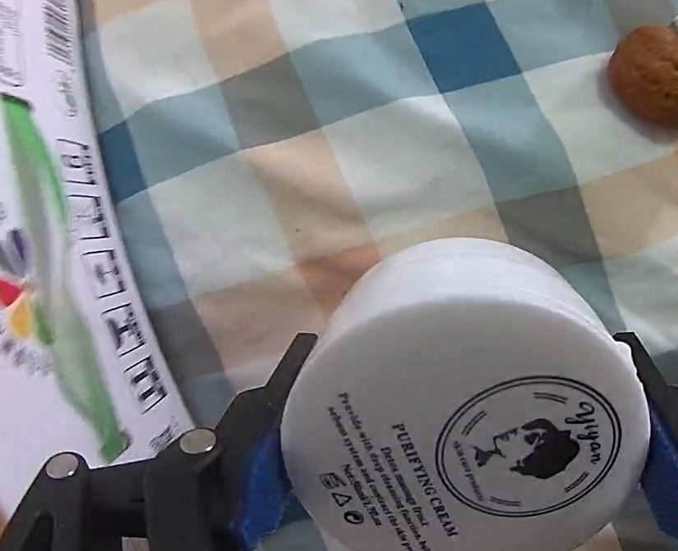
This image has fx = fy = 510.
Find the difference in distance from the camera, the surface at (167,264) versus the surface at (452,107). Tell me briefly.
It's 2.6 centimetres deeper.
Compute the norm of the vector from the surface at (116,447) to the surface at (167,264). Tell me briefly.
The distance is about 7.3 centimetres.
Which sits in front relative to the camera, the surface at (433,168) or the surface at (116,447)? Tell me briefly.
The surface at (116,447) is closer.
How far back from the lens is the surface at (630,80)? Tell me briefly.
Roughly 13.6 centimetres from the viewpoint.
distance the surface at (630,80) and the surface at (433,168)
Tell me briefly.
The distance is about 7.4 centimetres.
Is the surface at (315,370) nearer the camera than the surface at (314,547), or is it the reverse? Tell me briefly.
The surface at (315,370) is closer.
